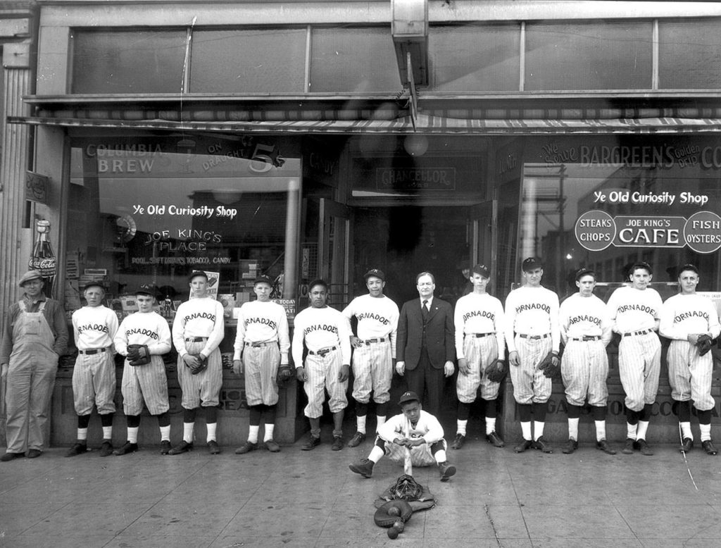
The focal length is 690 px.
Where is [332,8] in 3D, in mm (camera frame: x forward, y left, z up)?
(8109, 328, 3125)

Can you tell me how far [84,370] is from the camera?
752 cm

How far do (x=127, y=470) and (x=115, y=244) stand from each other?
2.81 meters

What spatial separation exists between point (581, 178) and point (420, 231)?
266cm

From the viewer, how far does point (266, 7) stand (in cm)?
816

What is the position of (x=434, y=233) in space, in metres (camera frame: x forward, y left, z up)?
(9.91, -1.07, 0.58)

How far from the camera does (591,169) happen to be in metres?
7.97

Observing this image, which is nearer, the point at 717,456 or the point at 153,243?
the point at 717,456

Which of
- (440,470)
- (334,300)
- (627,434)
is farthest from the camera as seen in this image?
(334,300)

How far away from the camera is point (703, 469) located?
6.44 m

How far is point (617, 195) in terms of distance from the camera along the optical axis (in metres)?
7.91

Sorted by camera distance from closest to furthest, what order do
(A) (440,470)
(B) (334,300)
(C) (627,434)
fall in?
1. (A) (440,470)
2. (C) (627,434)
3. (B) (334,300)

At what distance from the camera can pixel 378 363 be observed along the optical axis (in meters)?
7.57

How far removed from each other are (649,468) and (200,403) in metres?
4.63

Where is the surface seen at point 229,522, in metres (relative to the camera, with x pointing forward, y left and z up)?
(5.29, 1.01, -1.91)

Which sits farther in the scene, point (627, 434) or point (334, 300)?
point (334, 300)

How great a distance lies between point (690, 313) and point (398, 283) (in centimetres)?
415

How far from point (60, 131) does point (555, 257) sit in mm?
6078

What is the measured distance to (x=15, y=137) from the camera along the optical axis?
27.0 feet

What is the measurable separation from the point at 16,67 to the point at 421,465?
656 centimetres

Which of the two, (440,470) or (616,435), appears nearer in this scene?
(440,470)

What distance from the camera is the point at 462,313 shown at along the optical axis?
24.6 ft

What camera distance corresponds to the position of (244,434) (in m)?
7.78
